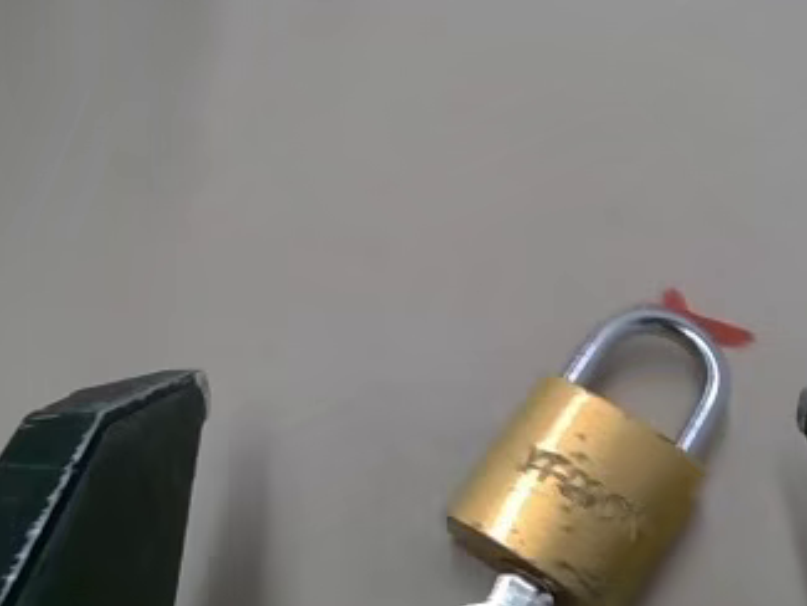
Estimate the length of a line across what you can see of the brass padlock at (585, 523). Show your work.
Physical size ≈ 2.2 cm
Endpoints: (486, 457), (651, 568)
Size in the image = √((651 - 486)² + (568 - 457)²) = 199 px
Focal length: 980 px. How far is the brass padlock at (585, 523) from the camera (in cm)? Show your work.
Depth = focal length × physical size / size in the image = 980 × 2.2 / 199 = 10.8 cm
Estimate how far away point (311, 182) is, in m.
0.141
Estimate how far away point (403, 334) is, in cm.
12.9
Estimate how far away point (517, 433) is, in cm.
11.4
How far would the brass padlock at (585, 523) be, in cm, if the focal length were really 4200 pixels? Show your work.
Depth = focal length × physical size / size in the image = 4200 × 2.2 / 199 = 46.4 cm
